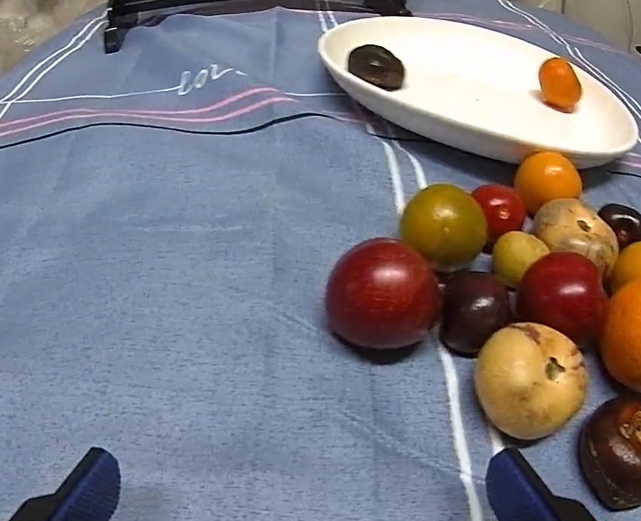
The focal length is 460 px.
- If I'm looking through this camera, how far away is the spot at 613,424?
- Its depth is about 13 centimetres.
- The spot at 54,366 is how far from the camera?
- It's 15 centimetres away.
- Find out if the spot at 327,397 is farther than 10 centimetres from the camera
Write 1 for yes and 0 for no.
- 1
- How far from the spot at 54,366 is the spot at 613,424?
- ~21 centimetres
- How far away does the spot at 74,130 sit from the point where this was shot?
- 27 centimetres from the camera.
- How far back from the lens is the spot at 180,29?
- It's 45 centimetres away.
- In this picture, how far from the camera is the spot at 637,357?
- 14 centimetres or so.
